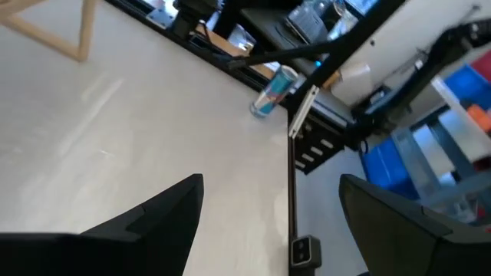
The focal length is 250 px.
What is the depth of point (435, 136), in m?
2.420
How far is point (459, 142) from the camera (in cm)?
218.6
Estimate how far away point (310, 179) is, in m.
1.947
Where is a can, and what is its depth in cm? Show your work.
Position in the image: (273, 93)
Opposite edges: (256, 115), (292, 68)
Size in pixels = √((292 − 256)² + (115 − 68)²) = 59 px
Physical size ≈ 14.1 cm
Distance from the camera = focal length × physical size / size in pixels = 250 × 14.1 / 59 = 59.7 cm
